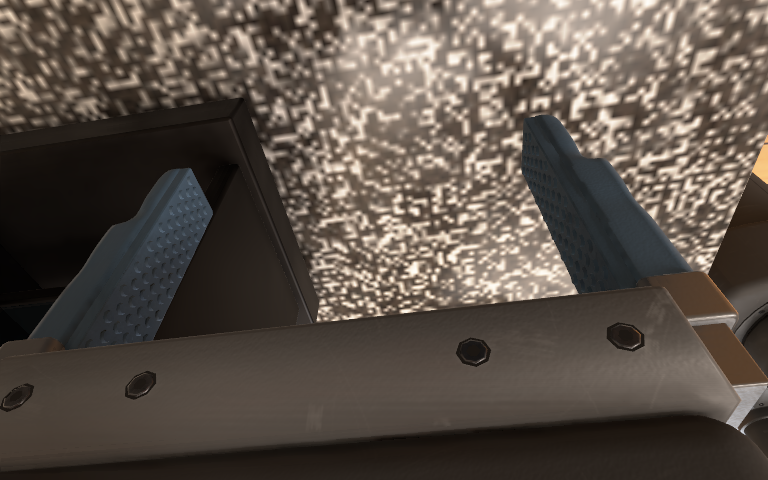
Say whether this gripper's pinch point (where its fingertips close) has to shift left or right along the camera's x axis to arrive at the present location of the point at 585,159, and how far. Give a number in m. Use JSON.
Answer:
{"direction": "right", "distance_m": 0.062}

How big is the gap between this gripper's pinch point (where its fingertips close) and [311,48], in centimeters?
11.1

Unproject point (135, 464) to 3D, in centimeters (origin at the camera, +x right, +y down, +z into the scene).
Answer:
(-3.3, 3.0, 5.9)

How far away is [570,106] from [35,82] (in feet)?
0.96

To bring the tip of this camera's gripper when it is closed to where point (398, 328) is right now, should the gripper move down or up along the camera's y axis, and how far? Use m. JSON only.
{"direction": "down", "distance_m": 0.038}

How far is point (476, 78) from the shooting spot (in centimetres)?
23.9

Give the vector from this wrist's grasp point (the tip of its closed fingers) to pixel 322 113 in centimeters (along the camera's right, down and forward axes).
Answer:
(-2.6, -4.7, 10.0)

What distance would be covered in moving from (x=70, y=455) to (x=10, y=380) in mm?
23

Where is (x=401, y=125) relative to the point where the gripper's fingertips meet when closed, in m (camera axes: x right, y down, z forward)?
(0.019, -0.042, 0.104)

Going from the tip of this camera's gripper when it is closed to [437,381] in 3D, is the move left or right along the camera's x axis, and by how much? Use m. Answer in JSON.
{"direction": "right", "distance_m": 0.017}

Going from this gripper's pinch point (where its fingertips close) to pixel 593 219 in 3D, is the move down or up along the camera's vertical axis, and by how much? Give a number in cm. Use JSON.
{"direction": "down", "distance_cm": 2.0}

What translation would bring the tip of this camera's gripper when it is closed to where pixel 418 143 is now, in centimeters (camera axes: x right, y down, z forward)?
(3.0, -3.3, 11.1)

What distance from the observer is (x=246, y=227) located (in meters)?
0.24

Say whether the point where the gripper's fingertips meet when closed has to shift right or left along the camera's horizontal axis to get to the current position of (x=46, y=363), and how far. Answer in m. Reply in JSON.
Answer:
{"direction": "left", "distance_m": 0.047}

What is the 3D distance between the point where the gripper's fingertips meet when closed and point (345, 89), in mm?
108

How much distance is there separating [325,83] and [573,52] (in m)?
0.13

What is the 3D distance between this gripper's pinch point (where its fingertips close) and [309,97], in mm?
113

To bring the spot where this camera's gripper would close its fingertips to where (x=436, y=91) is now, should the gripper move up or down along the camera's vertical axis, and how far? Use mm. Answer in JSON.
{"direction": "up", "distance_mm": 57}

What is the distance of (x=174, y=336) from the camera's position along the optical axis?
0.16 m

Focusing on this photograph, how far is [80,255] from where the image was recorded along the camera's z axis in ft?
0.93
